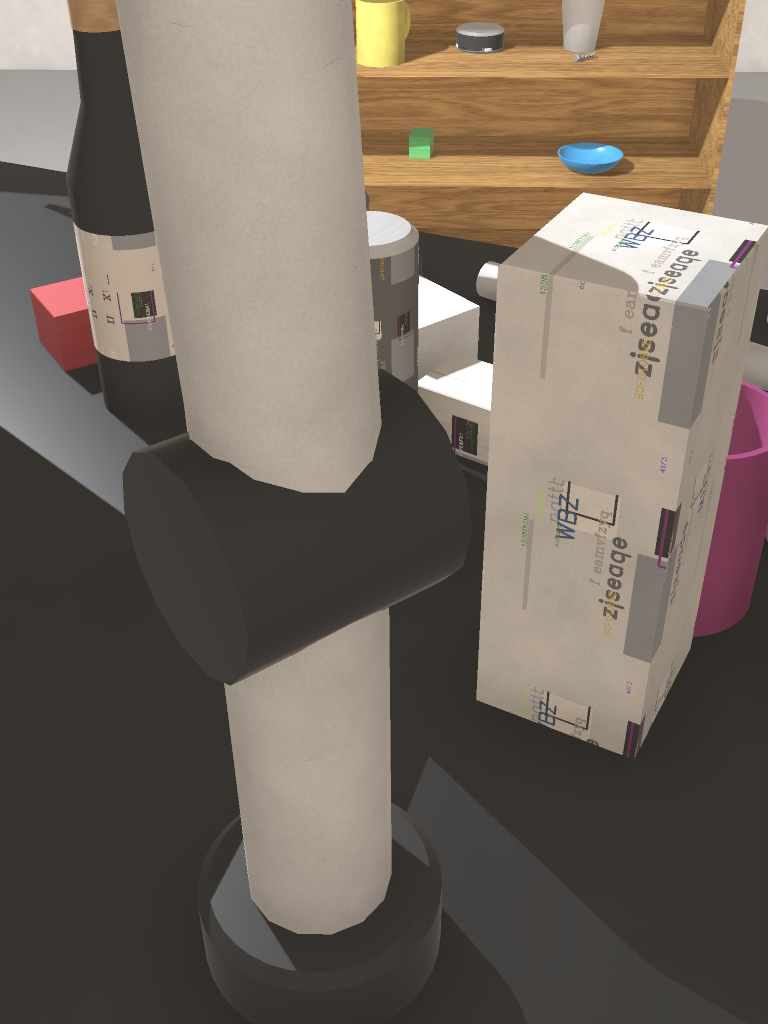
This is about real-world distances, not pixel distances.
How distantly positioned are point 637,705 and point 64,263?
0.598 metres

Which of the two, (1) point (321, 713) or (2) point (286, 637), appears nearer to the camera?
(2) point (286, 637)

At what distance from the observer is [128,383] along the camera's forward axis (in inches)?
26.44

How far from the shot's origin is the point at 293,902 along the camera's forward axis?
0.357m

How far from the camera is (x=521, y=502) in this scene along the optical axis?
16.85 inches

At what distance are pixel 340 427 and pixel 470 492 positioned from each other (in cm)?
36.2

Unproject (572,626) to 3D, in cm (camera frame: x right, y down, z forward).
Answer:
(7.2, 4.4, 44.7)

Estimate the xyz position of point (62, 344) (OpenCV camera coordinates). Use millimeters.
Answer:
(-200, -104, 725)

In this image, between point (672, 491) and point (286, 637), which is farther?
point (672, 491)

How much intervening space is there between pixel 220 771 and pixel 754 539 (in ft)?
0.813

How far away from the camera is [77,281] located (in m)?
0.755

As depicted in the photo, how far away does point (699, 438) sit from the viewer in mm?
398

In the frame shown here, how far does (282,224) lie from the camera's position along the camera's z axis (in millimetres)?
237

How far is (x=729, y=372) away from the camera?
413 millimetres

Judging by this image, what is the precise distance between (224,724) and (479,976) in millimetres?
153

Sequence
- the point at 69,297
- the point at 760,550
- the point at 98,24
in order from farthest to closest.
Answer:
1. the point at 69,297
2. the point at 98,24
3. the point at 760,550

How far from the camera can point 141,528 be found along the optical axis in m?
0.299
